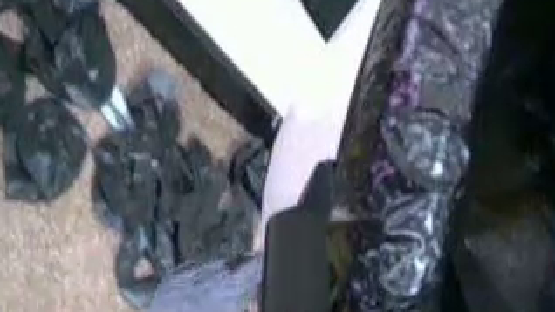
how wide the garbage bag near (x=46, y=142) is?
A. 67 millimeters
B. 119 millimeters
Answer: A
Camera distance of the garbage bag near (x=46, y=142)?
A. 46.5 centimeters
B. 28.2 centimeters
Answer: A
